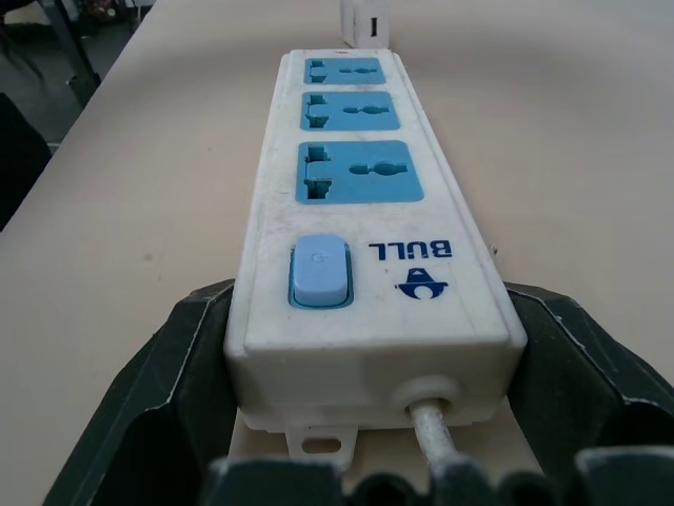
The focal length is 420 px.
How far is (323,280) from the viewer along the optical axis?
0.079 m

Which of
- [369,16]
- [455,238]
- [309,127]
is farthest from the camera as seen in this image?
[369,16]

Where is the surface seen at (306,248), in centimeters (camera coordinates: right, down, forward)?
(-0.5, -0.1, 8.6)

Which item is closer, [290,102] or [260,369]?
[260,369]

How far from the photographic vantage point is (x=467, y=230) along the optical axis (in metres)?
0.095

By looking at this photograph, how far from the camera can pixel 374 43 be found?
0.271 metres

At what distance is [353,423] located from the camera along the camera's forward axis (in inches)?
3.41

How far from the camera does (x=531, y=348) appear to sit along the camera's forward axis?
75 millimetres

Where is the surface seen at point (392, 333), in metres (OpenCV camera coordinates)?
(0.011, 0.014, 0.074)

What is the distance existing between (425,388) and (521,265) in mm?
74

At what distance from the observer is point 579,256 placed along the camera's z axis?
13.5cm

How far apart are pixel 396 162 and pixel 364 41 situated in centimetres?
18.9

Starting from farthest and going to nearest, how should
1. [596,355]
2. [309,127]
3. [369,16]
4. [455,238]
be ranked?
1. [369,16]
2. [309,127]
3. [455,238]
4. [596,355]

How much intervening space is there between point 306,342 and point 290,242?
2.7 centimetres

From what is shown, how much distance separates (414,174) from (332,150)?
0.087ft

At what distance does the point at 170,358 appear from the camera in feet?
0.211

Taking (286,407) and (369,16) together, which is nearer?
(286,407)

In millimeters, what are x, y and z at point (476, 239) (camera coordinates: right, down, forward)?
(32, -3, 92)

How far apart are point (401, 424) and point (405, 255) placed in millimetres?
36

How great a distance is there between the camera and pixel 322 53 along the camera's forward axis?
193 mm

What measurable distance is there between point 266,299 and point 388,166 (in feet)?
0.196

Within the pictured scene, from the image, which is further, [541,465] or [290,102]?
[290,102]

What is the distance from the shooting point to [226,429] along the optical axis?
0.076 metres
